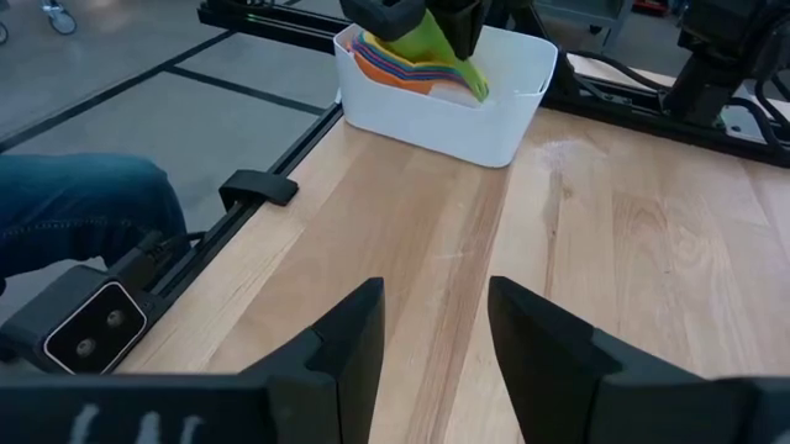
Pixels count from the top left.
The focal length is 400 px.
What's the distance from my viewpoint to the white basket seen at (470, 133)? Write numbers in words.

Fourteen inches.

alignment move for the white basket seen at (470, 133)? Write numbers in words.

Two inches to the right; zero inches up.

